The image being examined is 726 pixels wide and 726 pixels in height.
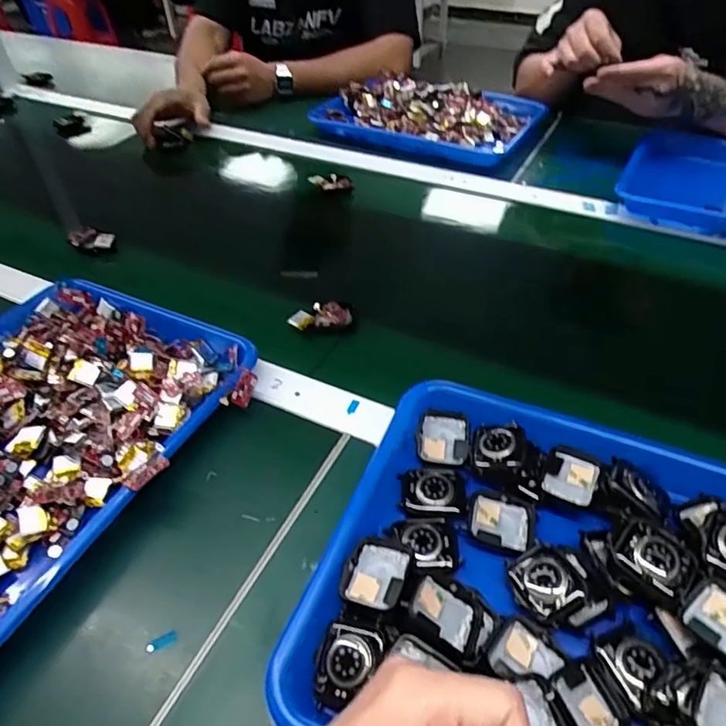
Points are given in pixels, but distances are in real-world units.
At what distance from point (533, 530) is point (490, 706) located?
15.6cm

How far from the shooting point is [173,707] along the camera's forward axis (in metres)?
0.309

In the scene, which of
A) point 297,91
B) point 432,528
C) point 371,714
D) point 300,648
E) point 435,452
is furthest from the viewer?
point 297,91

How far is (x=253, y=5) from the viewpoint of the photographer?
1144 mm

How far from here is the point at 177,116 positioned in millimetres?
874

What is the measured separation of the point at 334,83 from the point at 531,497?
3.037 ft

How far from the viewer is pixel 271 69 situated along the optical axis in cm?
98.0

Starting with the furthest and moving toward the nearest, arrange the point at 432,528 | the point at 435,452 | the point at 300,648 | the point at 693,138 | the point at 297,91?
the point at 297,91, the point at 693,138, the point at 435,452, the point at 432,528, the point at 300,648

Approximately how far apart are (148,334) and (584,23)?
2.247 feet

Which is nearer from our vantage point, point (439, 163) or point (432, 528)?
point (432, 528)

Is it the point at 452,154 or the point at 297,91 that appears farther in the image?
the point at 297,91

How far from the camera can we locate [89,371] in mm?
452

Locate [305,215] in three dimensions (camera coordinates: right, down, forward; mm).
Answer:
(-145, -372, 1388)

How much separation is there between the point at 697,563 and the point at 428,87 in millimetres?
840

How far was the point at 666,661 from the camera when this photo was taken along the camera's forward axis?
286 mm

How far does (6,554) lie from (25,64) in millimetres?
1127

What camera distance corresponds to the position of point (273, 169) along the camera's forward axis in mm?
1588

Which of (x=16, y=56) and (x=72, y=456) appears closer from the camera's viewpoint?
(x=72, y=456)

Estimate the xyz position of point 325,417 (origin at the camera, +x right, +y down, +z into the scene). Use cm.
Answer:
(-3.0, 4.4, 44.7)

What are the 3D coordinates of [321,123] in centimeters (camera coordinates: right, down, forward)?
(-6.6, -38.2, 87.6)

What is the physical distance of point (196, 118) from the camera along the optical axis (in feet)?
2.878

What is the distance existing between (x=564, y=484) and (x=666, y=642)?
102mm

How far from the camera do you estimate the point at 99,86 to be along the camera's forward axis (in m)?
1.251
